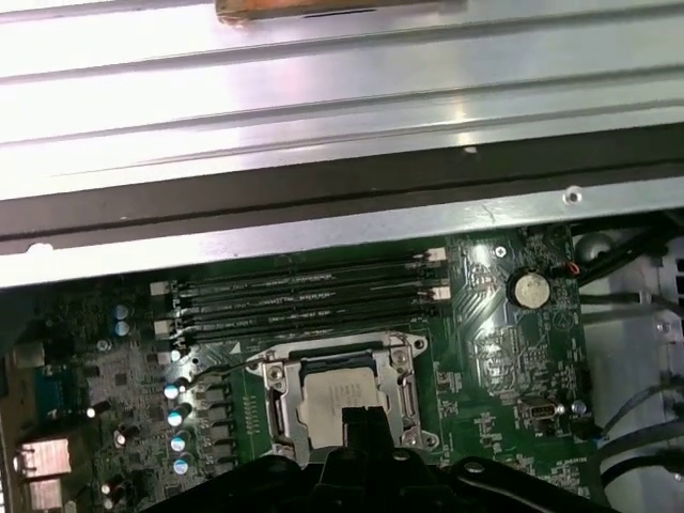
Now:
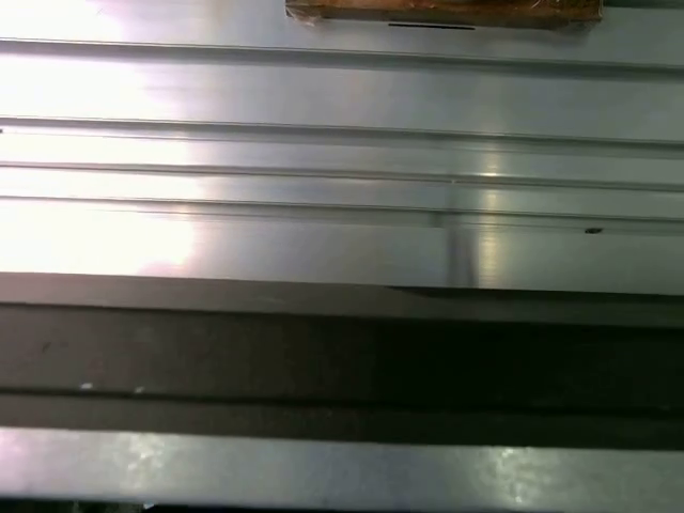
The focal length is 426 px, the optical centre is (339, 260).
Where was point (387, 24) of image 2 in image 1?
[302, 17]
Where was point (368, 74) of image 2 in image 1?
[293, 60]
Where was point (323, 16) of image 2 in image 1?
[249, 18]
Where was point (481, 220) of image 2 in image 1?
hidden
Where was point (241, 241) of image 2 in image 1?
hidden
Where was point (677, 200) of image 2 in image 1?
[559, 125]
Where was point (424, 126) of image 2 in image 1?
[346, 96]
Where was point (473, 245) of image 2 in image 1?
hidden
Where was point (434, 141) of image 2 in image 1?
[356, 107]
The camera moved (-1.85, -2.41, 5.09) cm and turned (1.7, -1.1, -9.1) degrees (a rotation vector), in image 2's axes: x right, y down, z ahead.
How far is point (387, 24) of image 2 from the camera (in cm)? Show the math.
Same point in image 1: (302, 17)
Lens distortion: small
Without the rotation = (302, 17) rotated by (-1.7, 1.1, 9.1) degrees = (348, 31)
Shift in x = 348 - 387 = -39 px
Pixels from centre = 348 - 339 = 9 px
Depth = (focal length × move right - pixels from centre × move ahead) / shift = (426 × (-1.85) - 9 × 5.09) / (-39) = (-788.1 - 45.81) / (-39) = -833.91 / (-39) = 21.4 cm
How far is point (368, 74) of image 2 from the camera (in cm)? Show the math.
Same point in image 1: (293, 60)
Lens distortion: small
Without the rotation = (293, 60) rotated by (-1.7, 1.1, 9.1) degrees = (333, 71)
Shift in x = 333 - 368 = -35 px
Pixels from centre = 333 - 339 = -6 px
Depth = (focal length × move right - pixels from centre × move ahead) / shift = (426 × (-1.85) - (-6) × 5.09) / (-35) = (-788.1 - (-30.54)) / (-35) = -757.56 / (-35) = 21.6 cm
